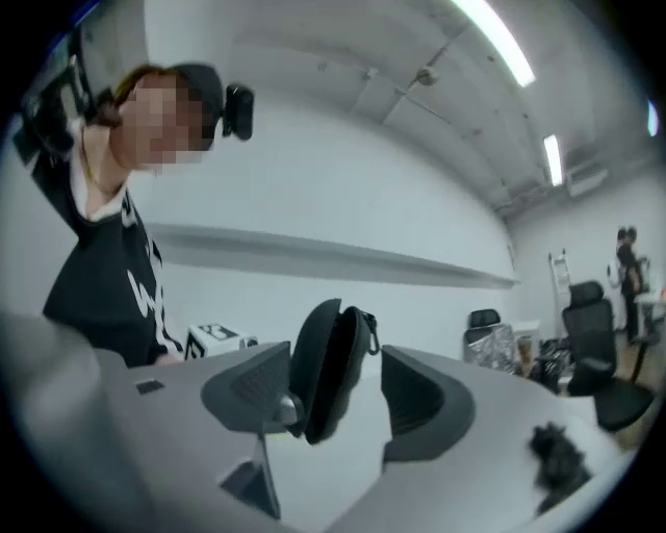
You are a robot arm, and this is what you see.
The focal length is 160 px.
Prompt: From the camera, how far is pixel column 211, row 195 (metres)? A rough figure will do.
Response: Around 0.61 m.

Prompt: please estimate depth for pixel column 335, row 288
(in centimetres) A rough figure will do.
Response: Around 88 cm.

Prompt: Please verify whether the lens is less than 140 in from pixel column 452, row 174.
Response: Yep.

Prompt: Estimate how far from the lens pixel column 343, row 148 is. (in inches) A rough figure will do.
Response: Around 40 in.

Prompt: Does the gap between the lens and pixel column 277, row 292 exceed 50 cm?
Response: Yep.

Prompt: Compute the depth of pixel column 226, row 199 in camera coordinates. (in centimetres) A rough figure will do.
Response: Around 63 cm.

